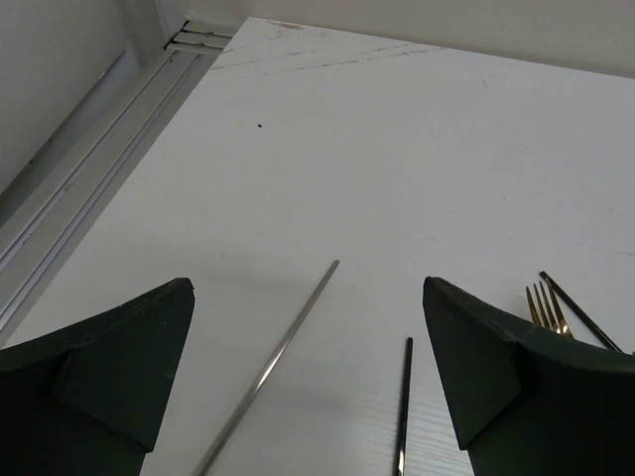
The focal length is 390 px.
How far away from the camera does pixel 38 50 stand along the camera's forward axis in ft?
1.26

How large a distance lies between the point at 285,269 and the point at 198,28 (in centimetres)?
39.6

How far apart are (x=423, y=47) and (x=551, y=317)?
35.5 centimetres

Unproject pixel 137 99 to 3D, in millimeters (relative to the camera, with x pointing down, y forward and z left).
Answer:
(-152, 407, 193)

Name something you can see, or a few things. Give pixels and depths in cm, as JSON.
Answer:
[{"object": "silvery chopstick", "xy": [273, 362], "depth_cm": 23.3}, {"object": "dark chopstick", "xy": [405, 406], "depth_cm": 22.1}]

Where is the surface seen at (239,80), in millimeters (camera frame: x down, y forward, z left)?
(-170, 404, 84)

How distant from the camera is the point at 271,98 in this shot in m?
0.39

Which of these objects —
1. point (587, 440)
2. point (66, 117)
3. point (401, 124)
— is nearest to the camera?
point (587, 440)

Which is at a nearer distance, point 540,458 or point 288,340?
point 540,458

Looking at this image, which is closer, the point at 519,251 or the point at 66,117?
the point at 519,251

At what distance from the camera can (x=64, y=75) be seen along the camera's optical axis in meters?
0.43

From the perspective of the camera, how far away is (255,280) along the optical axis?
0.872ft

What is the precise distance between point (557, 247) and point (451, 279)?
9.4cm

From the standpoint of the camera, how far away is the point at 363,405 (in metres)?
0.22

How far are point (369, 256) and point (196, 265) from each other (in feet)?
0.40

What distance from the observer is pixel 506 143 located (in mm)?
365

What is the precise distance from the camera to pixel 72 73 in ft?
1.45

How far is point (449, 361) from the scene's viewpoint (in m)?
0.12
